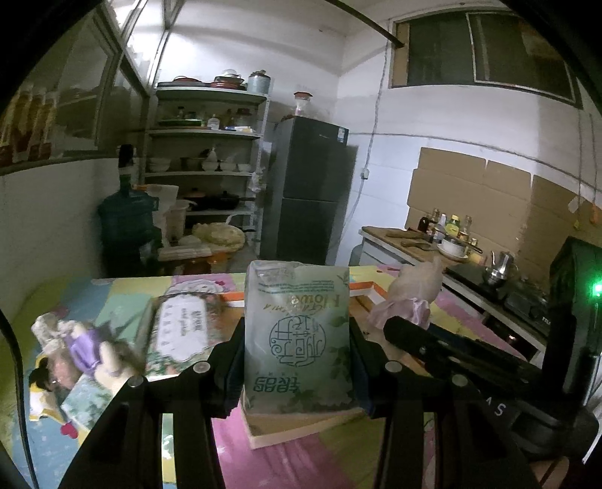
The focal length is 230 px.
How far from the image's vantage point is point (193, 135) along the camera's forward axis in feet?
5.26

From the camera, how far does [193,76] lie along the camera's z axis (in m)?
1.46

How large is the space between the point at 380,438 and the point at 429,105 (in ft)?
6.52

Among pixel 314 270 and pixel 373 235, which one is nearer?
pixel 314 270

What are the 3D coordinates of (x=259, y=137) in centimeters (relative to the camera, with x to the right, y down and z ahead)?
(-34.3, -107.0, 174.7)

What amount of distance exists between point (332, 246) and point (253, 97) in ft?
5.58

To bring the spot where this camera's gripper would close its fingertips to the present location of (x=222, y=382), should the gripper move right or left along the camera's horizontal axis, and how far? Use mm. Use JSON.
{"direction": "left", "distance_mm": 27}

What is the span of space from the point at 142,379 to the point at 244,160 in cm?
223.5

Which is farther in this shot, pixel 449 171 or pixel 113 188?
pixel 449 171

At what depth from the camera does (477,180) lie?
106.1cm

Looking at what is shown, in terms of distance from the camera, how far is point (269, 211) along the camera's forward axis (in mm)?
2137

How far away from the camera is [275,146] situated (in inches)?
78.57

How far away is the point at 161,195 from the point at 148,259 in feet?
1.47

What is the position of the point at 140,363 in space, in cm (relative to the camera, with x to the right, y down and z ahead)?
(-16.1, 10.3, 17.6)

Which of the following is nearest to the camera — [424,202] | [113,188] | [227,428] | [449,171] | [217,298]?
[227,428]

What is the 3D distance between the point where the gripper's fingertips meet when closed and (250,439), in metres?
0.12

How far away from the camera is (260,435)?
5.86 inches

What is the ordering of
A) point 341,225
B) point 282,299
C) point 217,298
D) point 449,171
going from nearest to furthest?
1. point 282,299
2. point 217,298
3. point 449,171
4. point 341,225

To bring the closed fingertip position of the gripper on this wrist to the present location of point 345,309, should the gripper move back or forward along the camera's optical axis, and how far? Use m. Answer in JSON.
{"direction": "back", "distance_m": 0.024}

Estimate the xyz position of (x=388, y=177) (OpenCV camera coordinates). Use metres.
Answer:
(0.756, -0.714, 1.756)

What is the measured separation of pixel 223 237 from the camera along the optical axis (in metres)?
1.22

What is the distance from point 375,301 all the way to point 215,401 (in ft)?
1.33

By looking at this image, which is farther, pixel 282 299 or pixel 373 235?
pixel 373 235

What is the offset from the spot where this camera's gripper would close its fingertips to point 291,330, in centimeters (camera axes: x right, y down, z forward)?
(-0.3, -0.5, -3.4)

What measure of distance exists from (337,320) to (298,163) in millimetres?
1910

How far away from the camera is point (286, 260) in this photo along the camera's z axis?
2.18 meters

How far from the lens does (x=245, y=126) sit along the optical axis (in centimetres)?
177.8
